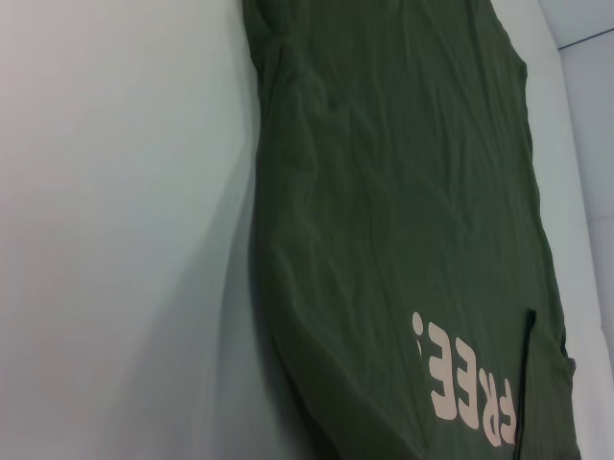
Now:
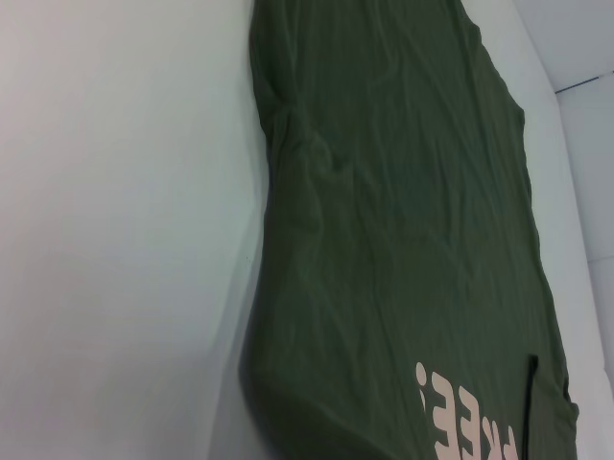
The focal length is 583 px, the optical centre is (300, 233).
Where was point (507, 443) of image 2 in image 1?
[504, 395]
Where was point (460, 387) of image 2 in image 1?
[457, 338]
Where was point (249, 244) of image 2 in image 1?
[239, 182]
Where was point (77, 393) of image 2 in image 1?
[52, 325]
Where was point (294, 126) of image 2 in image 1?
[286, 57]
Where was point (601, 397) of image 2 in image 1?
[597, 354]
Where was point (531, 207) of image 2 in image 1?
[532, 162]
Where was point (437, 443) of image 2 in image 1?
[433, 392]
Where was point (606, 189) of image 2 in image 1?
[608, 147]
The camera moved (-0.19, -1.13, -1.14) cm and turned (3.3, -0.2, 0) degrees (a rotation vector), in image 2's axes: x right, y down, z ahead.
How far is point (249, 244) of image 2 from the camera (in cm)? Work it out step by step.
In image 1: (239, 182)
Lens distortion: small
With the camera's turn undone = (239, 182) rotated by (-3.3, 0.2, 0) degrees = (241, 216)
Shift in y = 216 - 244 = -28 px
Pixels from centre = 216 - 233 = -17 px
Depth = (focal length · move down - pixels from centre · move ahead) / shift = (583 · (-1.13) - (-17) · (-1.14)) / (-28) = (-658.79 - 19.38) / (-28) = -678.17 / (-28) = 24.2 cm
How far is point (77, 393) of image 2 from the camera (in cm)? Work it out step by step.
In image 1: (52, 325)
Lens distortion: small
With the camera's turn undone = (52, 325) rotated by (-3.3, 0.2, 0) degrees = (52, 360)
Shift in y = 360 - 393 = -33 px
Pixels from centre = 360 - 233 = 127 px
Depth = (focal length · move down - pixels from centre · move ahead) / shift = (583 · (-1.13) - 127 · (-1.14)) / (-33) = (-658.79 - (-144.78)) / (-33) = -514.01 / (-33) = 15.6 cm
